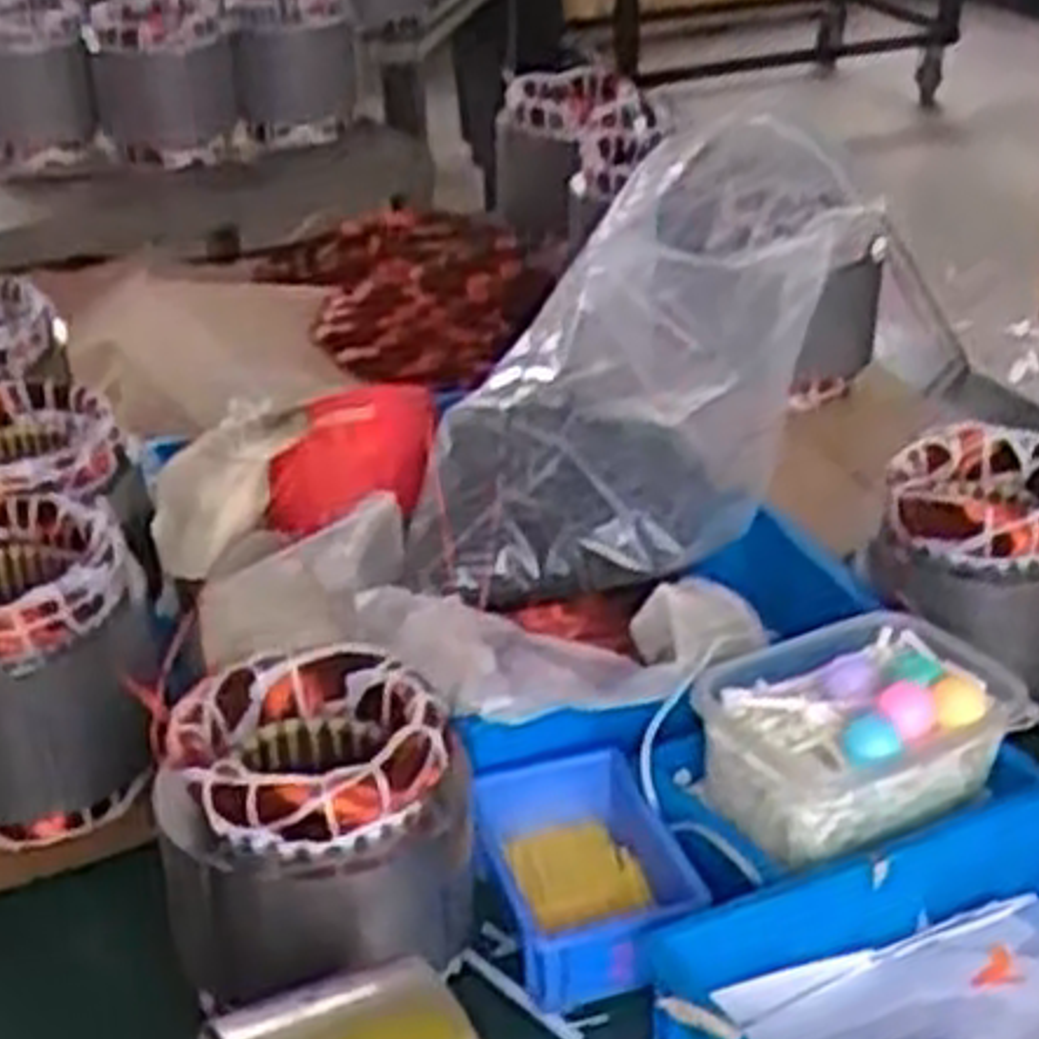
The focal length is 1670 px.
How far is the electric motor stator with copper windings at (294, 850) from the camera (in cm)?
84.1
